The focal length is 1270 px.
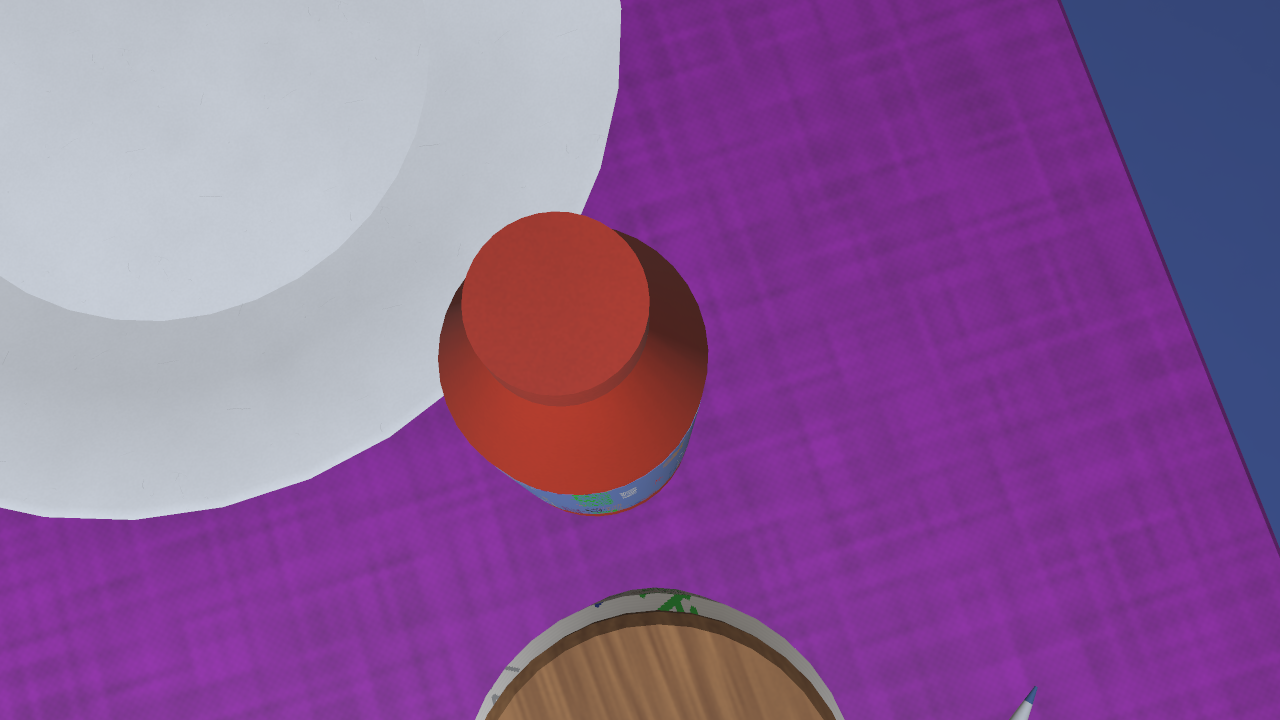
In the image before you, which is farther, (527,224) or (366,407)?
(366,407)

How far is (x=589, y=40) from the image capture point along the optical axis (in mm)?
355

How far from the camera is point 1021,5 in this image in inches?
14.86

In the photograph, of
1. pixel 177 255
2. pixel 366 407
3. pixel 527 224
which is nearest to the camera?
pixel 527 224

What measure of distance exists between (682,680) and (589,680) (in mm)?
15

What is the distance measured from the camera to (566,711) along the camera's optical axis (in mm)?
207

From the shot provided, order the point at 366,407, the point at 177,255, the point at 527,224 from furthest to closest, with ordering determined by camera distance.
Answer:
the point at 177,255
the point at 366,407
the point at 527,224

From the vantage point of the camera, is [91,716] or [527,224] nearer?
[527,224]

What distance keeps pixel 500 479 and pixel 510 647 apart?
0.151 ft

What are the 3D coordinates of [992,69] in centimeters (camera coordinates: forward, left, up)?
(37.4, -10.4, 8.6)

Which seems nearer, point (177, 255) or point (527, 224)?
point (527, 224)

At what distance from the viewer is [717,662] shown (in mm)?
208

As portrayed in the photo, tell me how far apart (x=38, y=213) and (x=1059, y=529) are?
0.993ft

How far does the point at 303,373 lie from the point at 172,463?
0.135 ft

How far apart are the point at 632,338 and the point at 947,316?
0.184 meters

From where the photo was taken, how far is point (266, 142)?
36.8 cm

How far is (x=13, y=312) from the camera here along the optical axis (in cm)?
35.8

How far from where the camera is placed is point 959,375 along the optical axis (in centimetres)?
35.9

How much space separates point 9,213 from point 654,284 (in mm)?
228

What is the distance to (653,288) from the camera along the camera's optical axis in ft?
0.759

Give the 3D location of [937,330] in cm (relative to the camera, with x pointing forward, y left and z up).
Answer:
(36.1, -8.5, 0.8)

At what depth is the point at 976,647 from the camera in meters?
0.346

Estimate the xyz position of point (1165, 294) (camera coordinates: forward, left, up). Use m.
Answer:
(0.363, -0.150, 0.019)
